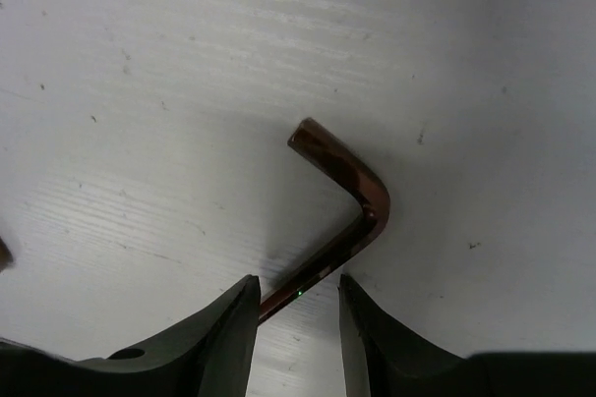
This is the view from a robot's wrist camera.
**how far the glossy coppery L-shaped hex key located at (311, 140) from gripper fingers
Report lengths in cm. Number only.**
6.3

